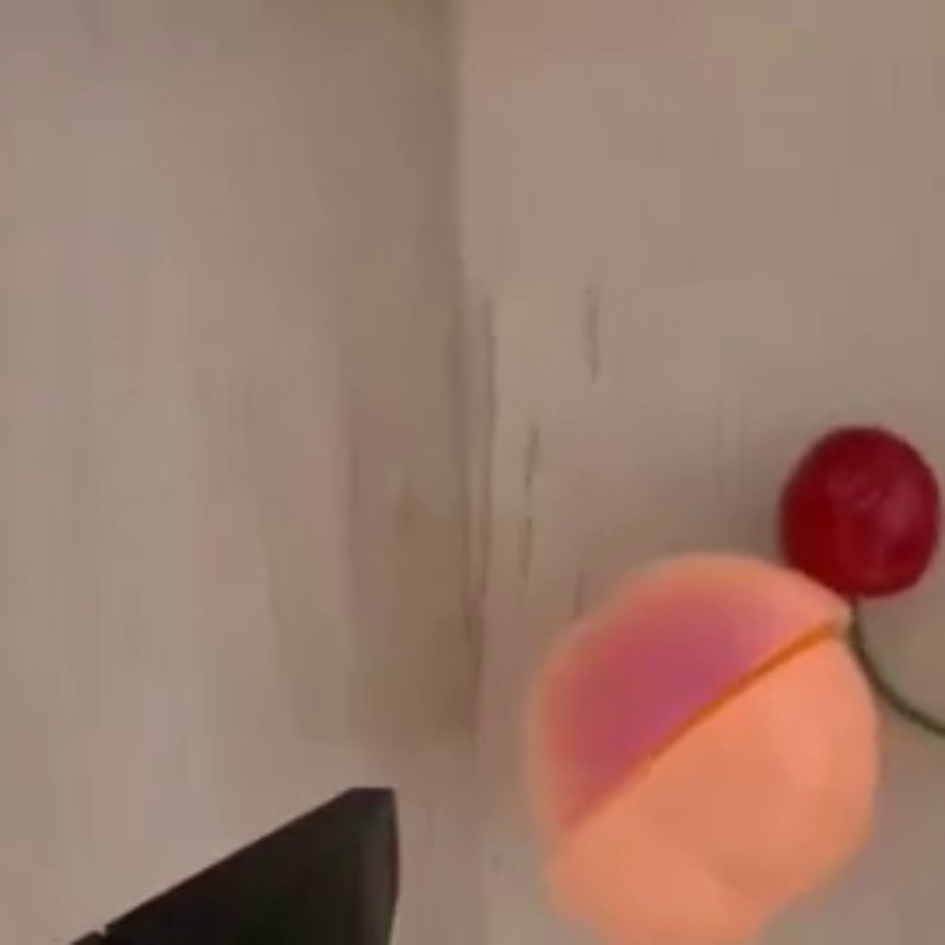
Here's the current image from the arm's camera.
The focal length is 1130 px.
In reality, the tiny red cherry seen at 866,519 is 23 millimetres wide.
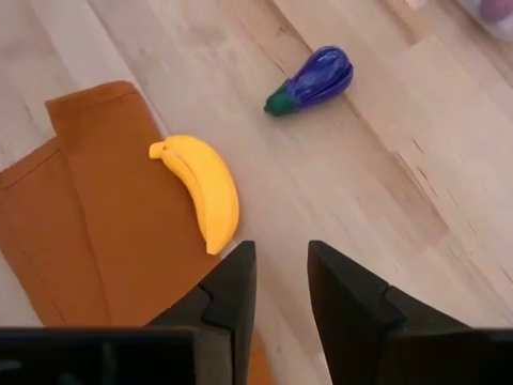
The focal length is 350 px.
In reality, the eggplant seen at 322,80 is 30 millimetres wide.
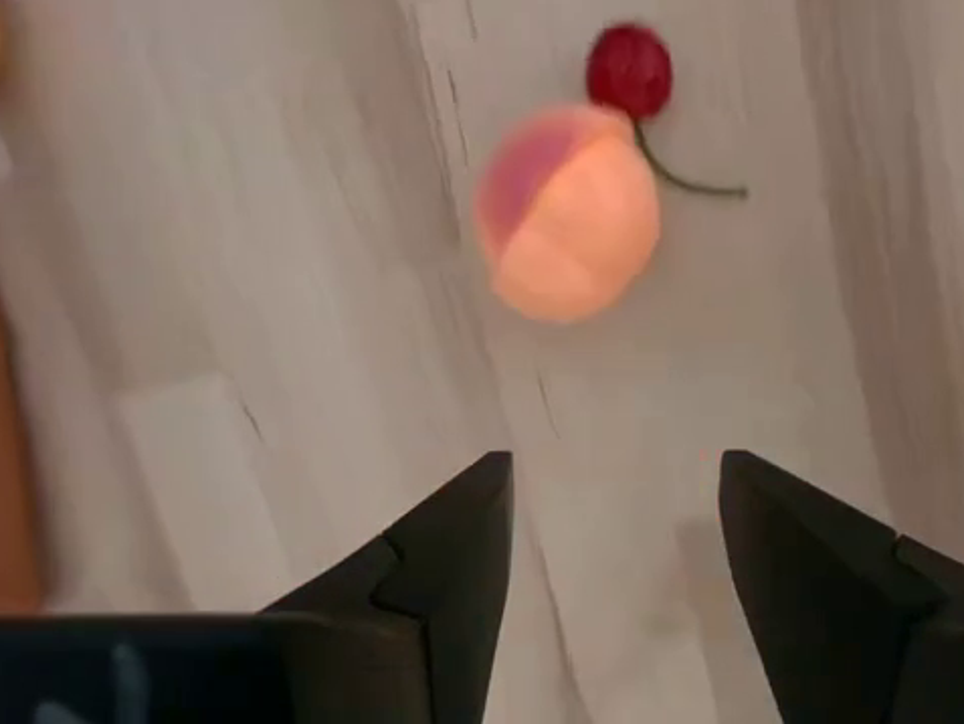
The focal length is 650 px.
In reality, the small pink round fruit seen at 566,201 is 48 millimetres wide.
